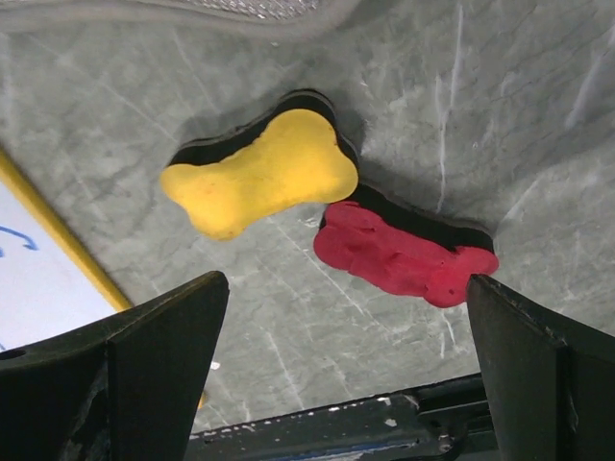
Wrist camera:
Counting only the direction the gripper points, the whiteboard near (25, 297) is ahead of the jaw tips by 4 cm.
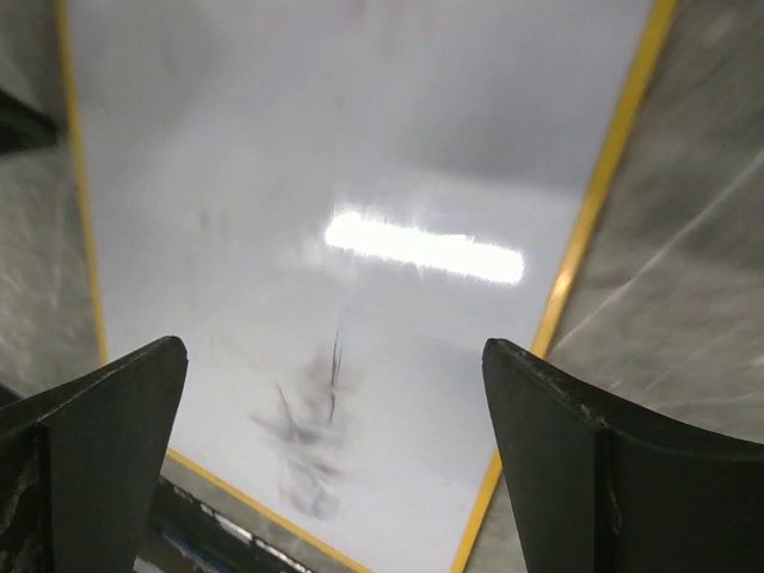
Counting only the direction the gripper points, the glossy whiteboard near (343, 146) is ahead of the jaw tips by 11 cm.
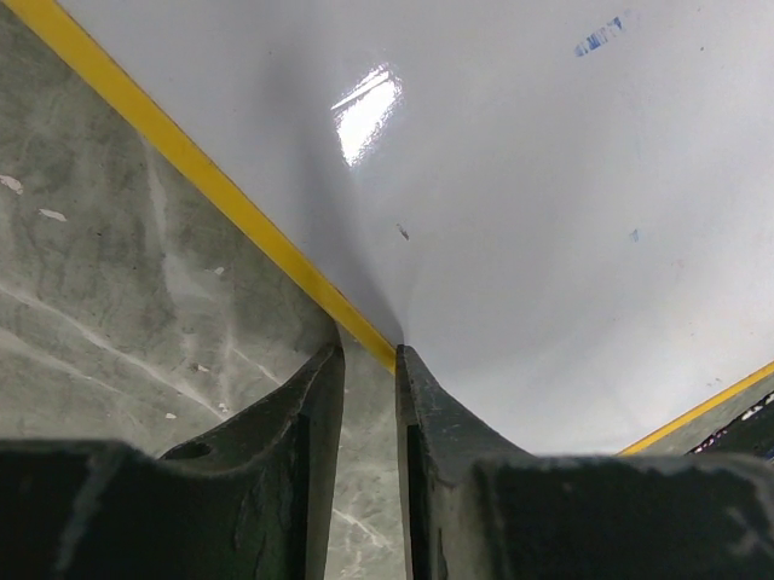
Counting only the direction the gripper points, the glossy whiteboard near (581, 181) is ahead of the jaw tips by 3 cm.
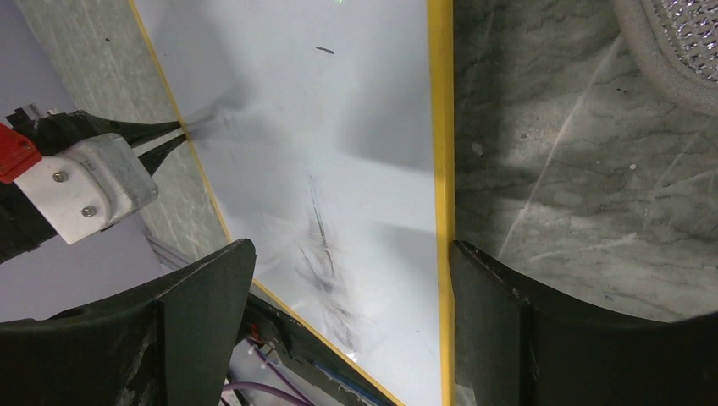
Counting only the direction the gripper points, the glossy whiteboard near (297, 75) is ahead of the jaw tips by 9 cm.
